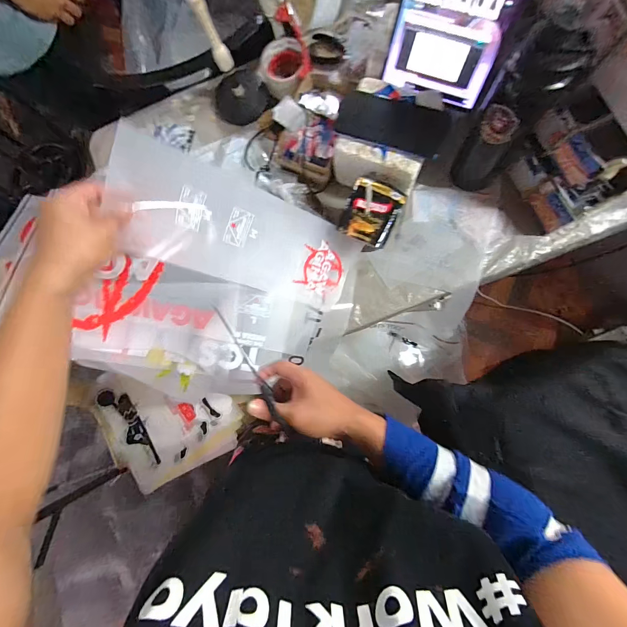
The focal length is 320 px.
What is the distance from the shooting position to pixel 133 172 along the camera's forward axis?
1.291 feet

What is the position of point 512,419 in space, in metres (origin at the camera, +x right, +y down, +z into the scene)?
(0.273, 0.145, 0.443)

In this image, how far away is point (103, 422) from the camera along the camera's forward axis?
0.970 metres

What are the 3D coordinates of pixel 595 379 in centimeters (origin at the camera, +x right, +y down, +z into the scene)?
(36.4, 8.5, 41.8)

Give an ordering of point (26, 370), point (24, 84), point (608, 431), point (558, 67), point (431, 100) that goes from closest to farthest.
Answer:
point (26, 370) → point (558, 67) → point (608, 431) → point (431, 100) → point (24, 84)

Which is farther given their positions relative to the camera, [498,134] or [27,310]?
[498,134]

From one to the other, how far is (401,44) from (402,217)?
258 mm

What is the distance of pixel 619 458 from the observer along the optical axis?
1.338ft

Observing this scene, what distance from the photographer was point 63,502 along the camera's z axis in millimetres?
894

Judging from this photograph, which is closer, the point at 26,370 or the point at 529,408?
the point at 26,370

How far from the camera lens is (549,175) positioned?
0.515 meters

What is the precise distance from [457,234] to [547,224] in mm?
146

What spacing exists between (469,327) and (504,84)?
98.7 cm

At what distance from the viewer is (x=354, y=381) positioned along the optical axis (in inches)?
33.16

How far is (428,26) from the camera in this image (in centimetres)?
47.1

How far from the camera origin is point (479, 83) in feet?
1.610

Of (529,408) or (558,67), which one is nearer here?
(558,67)

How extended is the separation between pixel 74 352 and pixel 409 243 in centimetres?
59.9

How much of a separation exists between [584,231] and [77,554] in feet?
6.677

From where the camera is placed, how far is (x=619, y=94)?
40.0 centimetres

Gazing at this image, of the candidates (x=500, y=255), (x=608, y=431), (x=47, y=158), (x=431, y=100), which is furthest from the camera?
(x=47, y=158)

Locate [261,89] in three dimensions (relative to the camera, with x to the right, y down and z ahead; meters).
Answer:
(-0.107, -0.458, 0.661)

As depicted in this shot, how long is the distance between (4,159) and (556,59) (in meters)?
1.998
